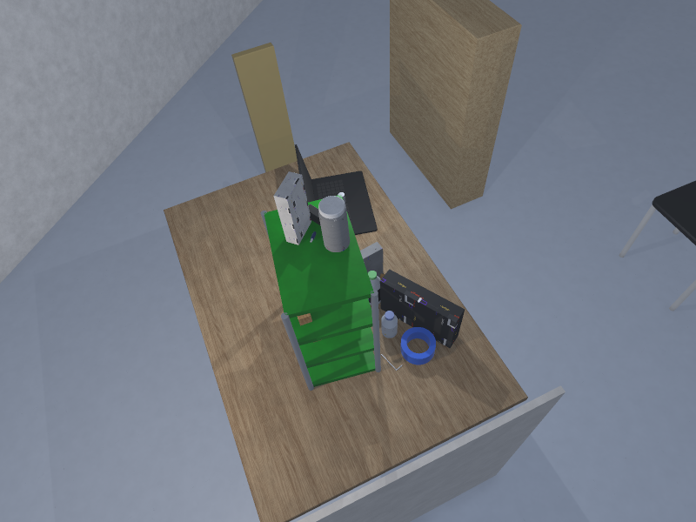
(1) Which sits closer to the camera, the spot at [414, 318] or the jar near [334, 224], in this frame?
Solution: The jar near [334, 224].
(2) Determine whether the bottle near [389, 324] is located at a distance greater than 3.9 m from the camera.
Solution: No.
(3) Could you work out the distance between the bottle near [389, 324] and the box near [420, 307]?
Solution: 0.12 m.
(4) Determine whether the box near [420, 307] is positioned at a distance of less than 0.8 m from the camera.
Solution: No.
(5) How far is it from the spot at [478, 318] over to the jar near [334, 224]?
Solution: 1.65 m.
